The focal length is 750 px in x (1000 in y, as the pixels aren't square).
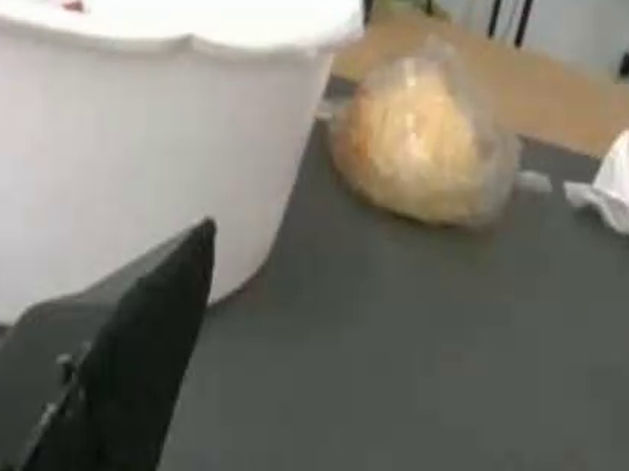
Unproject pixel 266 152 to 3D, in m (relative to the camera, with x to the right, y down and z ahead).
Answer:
(-0.016, -0.021, 0.267)

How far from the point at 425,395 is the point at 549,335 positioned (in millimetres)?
90

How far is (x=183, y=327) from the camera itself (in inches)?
4.73

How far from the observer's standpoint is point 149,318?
109 mm

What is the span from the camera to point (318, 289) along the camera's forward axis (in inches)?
12.94

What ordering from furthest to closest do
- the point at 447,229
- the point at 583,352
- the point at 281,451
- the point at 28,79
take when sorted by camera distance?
1. the point at 447,229
2. the point at 583,352
3. the point at 281,451
4. the point at 28,79

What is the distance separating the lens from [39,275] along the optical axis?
243 mm

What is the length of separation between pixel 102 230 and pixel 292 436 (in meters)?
0.078

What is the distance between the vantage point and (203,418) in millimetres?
252

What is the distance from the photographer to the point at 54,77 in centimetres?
21.2

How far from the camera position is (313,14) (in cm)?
34.9

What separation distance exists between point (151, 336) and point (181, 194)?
0.142m

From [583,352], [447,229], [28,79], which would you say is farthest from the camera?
[447,229]

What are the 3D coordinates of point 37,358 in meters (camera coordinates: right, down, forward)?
(-0.032, 0.011, 0.095)

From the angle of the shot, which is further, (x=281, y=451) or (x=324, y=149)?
(x=324, y=149)

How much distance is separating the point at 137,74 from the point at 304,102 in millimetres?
73

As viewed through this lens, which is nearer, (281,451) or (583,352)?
(281,451)

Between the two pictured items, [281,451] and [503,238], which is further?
[503,238]

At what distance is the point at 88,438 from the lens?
0.308 ft

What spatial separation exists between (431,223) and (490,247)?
3.4cm

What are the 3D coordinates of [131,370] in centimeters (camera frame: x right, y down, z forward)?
(-2.4, 1.4, 10.4)

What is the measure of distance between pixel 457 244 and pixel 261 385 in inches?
6.23

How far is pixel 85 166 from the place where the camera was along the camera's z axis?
228 mm
